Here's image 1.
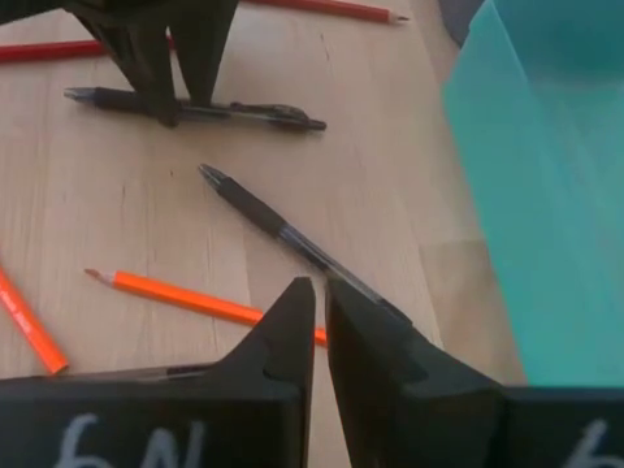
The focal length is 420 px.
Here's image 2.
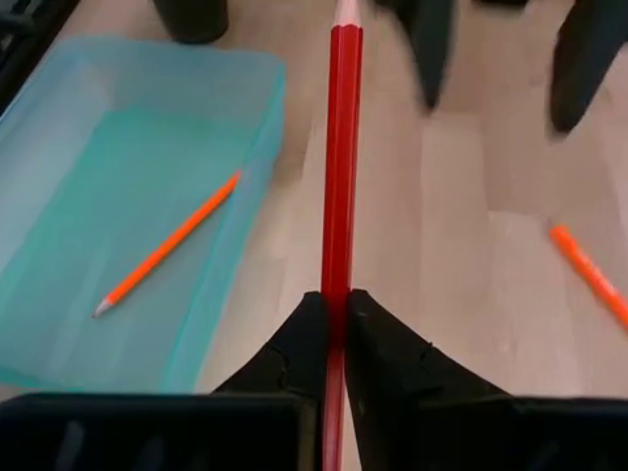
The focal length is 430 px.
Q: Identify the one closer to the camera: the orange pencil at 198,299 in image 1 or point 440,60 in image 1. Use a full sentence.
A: Checking the orange pencil at 198,299 in image 1 against point 440,60 in image 1, the one with less depth is the orange pencil at 198,299 in image 1.
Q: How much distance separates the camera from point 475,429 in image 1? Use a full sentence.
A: The depth of point 475,429 in image 1 is 4.4 centimetres.
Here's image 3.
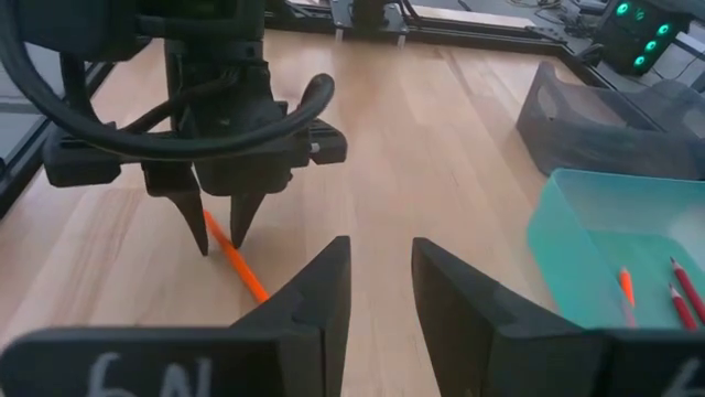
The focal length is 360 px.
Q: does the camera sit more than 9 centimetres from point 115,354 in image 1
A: Yes
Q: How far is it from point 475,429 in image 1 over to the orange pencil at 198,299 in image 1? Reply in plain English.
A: Straight-line distance, point 475,429 in image 1 to the orange pencil at 198,299 in image 1: 16.5 centimetres.
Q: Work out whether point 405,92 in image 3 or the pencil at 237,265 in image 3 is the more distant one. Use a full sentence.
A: Of point 405,92 in image 3 and the pencil at 237,265 in image 3, the one sitting further away is point 405,92 in image 3.
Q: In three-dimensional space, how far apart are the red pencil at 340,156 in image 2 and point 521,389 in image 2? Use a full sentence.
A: The 3D distance between the red pencil at 340,156 in image 2 and point 521,389 in image 2 comes to 21.9 centimetres.
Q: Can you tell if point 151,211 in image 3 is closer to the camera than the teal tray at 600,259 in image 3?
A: No
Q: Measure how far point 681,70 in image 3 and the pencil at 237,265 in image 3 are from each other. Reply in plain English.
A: Straight-line distance, point 681,70 in image 3 to the pencil at 237,265 in image 3: 392.1 centimetres.
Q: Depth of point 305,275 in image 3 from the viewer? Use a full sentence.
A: Point 305,275 in image 3 sits 7.6 centimetres from the camera.
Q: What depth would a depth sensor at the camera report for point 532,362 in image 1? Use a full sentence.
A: The camera's distance to point 532,362 in image 1 comes out to 21.7 centimetres.
